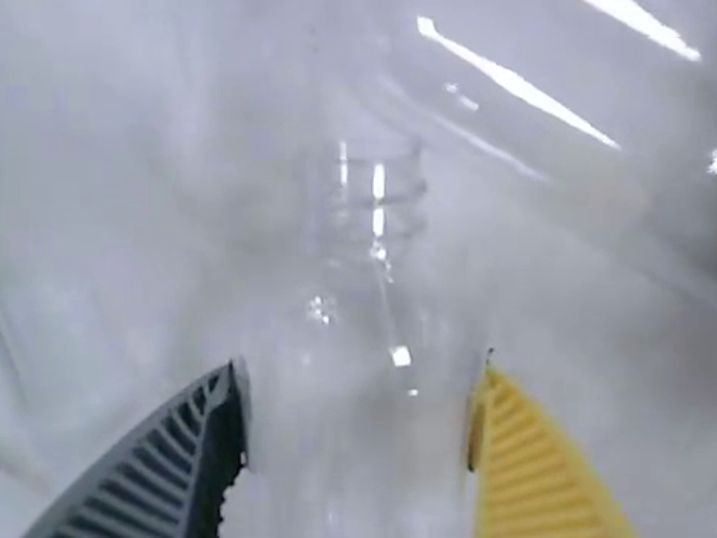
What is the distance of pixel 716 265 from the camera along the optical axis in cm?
12.7

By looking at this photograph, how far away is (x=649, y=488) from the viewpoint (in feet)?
0.469

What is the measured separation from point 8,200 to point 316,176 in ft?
0.169

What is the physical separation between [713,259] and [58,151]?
0.113 m

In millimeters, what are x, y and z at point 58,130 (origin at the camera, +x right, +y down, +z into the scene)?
(-47, -22, 107)

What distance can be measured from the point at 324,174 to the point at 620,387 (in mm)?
68

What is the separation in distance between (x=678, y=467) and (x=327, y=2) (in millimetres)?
110

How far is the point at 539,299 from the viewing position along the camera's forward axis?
127mm

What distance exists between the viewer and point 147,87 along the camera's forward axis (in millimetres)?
106

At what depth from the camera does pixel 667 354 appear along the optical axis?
0.131 metres

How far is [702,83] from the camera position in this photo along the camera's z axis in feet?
0.382

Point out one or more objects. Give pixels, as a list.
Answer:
- clear plastic bottle (359, 374)

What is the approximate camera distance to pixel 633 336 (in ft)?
0.424

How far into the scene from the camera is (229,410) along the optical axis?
4.52 inches

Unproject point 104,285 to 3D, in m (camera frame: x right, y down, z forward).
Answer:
(-0.045, 0.003, 0.122)
